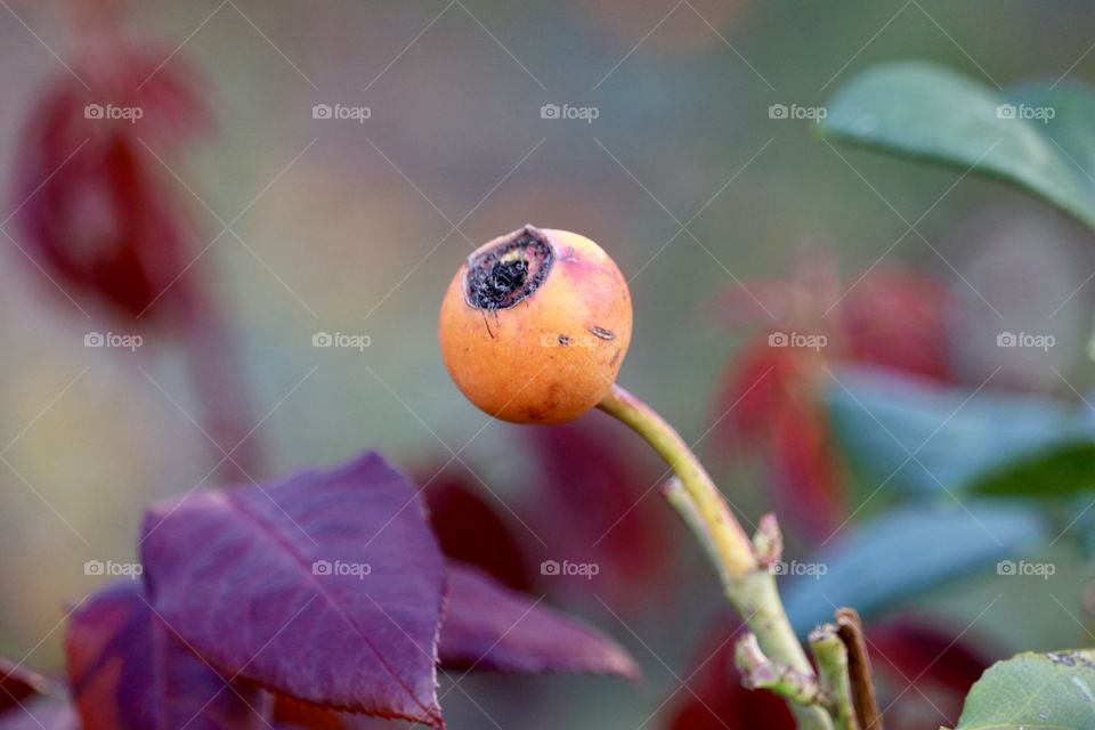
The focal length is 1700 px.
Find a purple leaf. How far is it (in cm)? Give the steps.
Position in the image: (518, 633)
Endpoints: (447, 610), (637, 670)
Span in the image = sqrt((637 - 447)^2 + (670 - 610)^2) = 199 px
Physical span: about 1.8 cm
Distance = focal length * physical span / span in the image = 1700 * 1.8 / 199 = 15.4 cm
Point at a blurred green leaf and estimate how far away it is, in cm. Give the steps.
Position in the image: (906, 558)
Endpoints: (785, 597), (1038, 517)
Span in the image = sqrt((1038 - 785)^2 + (597 - 517)^2) = 265 px
Physical span: about 3.3 cm
Distance = focal length * physical span / span in the image = 1700 * 3.3 / 265 = 21.2 cm
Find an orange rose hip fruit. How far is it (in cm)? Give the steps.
Position in the image: (535, 326)
Endpoints: (492, 415), (581, 237)
Span in the image = sqrt((581 - 492)^2 + (415 - 237)^2) = 199 px
Physical span: about 1.4 cm
Distance = focal length * physical span / span in the image = 1700 * 1.4 / 199 = 12.0 cm
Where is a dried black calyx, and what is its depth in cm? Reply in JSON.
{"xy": [509, 270], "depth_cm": 12.0}
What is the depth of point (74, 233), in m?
0.234
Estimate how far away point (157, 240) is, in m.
0.232
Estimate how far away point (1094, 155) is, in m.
0.162
